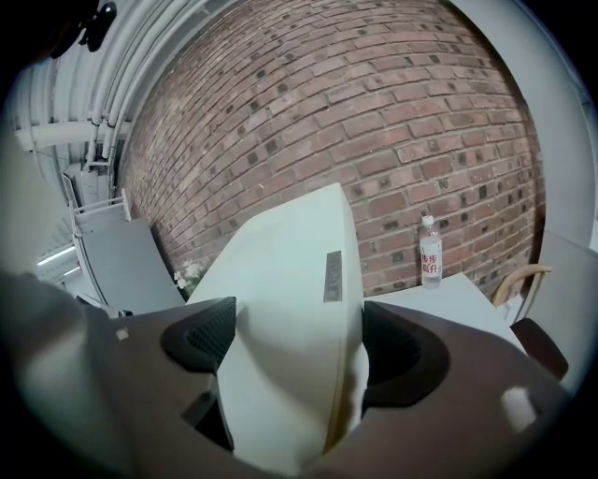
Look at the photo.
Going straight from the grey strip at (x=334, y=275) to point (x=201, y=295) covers 14.0 centimeters.
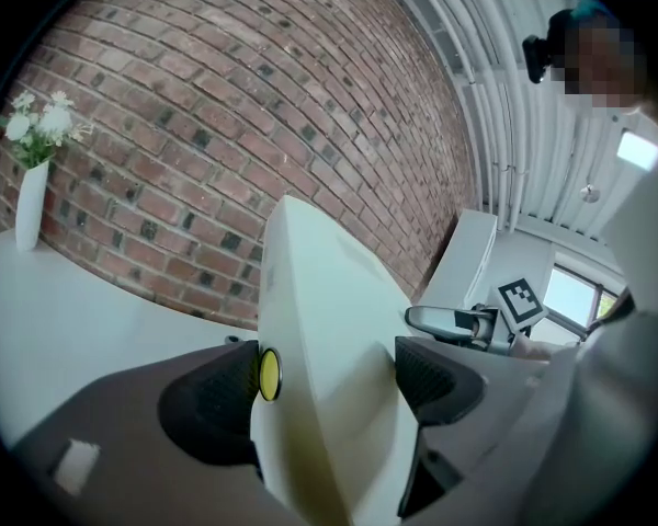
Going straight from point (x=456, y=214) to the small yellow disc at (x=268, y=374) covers 155.6 centimeters.
